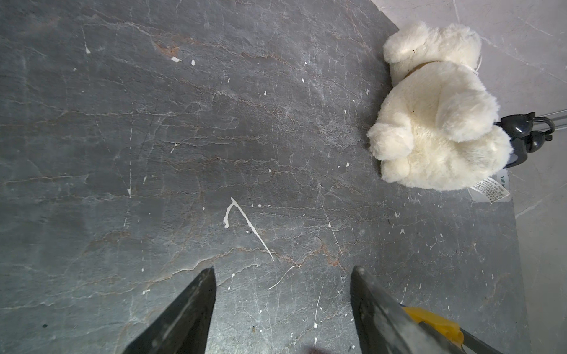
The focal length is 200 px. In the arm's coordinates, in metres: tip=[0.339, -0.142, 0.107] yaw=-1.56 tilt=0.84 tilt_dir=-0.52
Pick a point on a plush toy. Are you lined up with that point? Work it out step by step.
Plush toy: at (440, 145)
Where the gripper would land, going straight down: (231, 253)
Error right in the picture: about 0.234 m
Error up in the picture: about 0.108 m
Picture right, in the arm's axes = (cos(yaw), sin(yaw)) = (cos(-1.56), sin(-1.56)) = (0.011, -1.000)
Picture up, in the arm's axes = (-sin(yaw), cos(yaw)) = (1.000, 0.011)
Move = error right * picture right + error up * picture up = 0.234 * (0.011, -1.000) + 0.108 * (1.000, 0.011) = (0.111, -0.233) m
Target = tip + move = (0.339, -0.142) + (0.111, -0.233) = (0.450, -0.375) m
Distance to move = sqrt(0.111^2 + (-0.233)^2) = 0.258 m
Lined up (within 0.02 m)? 0.258 >= 0.02, so no
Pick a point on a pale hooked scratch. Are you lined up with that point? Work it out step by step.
Pale hooked scratch: at (233, 203)
Where the gripper would land, going straight down: (231, 253)
Error right in the picture: about -0.001 m
Error up in the picture: about 0.041 m
Picture right, in the arm's axes = (cos(yaw), sin(yaw)) = (cos(-1.56), sin(-1.56)) = (0.011, -1.000)
Picture up, in the arm's axes = (-sin(yaw), cos(yaw)) = (1.000, 0.011)
Move = error right * picture right + error up * picture up = -0.001 * (0.011, -1.000) + 0.041 * (1.000, 0.011) = (0.041, 0.001) m
Target = tip + move = (0.339, -0.142) + (0.041, 0.001) = (0.380, -0.141) m
Distance to move = sqrt(0.041^2 + 0.001^2) = 0.041 m
Lined up (within 0.02 m)? 0.041 >= 0.02, so no
